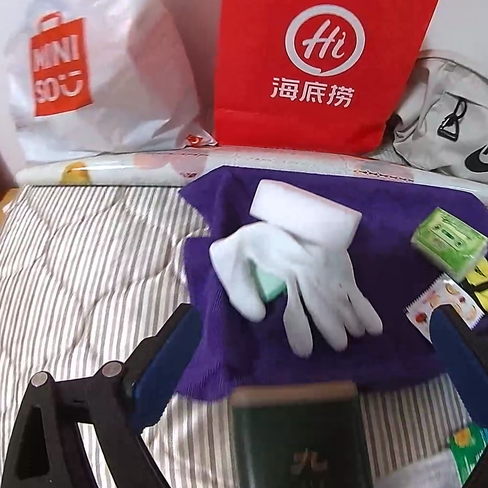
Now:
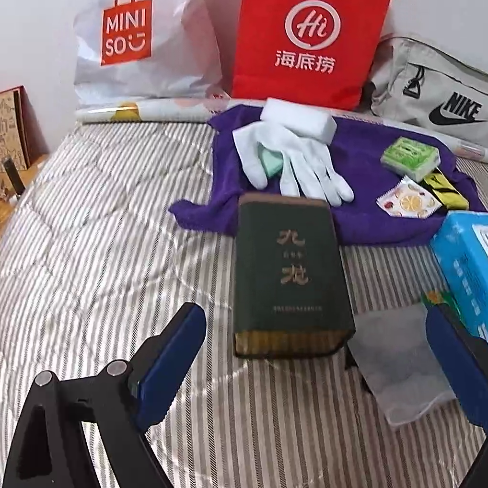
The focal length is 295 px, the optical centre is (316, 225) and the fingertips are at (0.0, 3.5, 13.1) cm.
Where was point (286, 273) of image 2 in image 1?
out of view
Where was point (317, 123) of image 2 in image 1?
[334, 222]
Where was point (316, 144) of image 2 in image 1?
[332, 253]
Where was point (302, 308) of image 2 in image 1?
out of view
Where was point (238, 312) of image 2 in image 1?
out of view
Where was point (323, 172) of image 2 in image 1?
[343, 298]
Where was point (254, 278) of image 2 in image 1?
out of view
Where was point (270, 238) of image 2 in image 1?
[281, 466]
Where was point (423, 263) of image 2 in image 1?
[454, 393]
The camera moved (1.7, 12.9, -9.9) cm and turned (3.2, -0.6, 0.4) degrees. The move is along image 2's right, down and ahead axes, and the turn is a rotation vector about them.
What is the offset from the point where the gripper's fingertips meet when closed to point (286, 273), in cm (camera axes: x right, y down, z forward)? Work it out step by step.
Match in image 1: out of view, so can't triangulate
Depth by eye: about 19.6 cm
Right of the camera = (x - centre x) * depth / focal length = (286 - 316) * 19.6 / 295 = -2.0 cm
Down from the camera = (y - centre y) * depth / focal length = (273 - 225) * 19.6 / 295 = 3.2 cm
Offset = (right, down, depth) - fingertips = (-2.0, 3.2, 19.6) - (0.0, 3.5, 13.1) = (-2.0, -0.3, 6.5) cm
Between the fingers? no
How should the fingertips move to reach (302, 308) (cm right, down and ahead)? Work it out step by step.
Match in image 1: out of view, so can't triangulate
Depth by eye: about 18.0 cm
Right of the camera = (x - centre x) * depth / focal length = (302 - 316) * 18.0 / 295 = -0.9 cm
Down from the camera = (y - centre y) * depth / focal length = (308 - 225) * 18.0 / 295 = 5.1 cm
Offset = (right, down, depth) - fingertips = (-0.9, 5.1, 18.0) - (0.0, 3.5, 13.1) = (-0.9, 1.6, 4.9) cm
Between the fingers? no
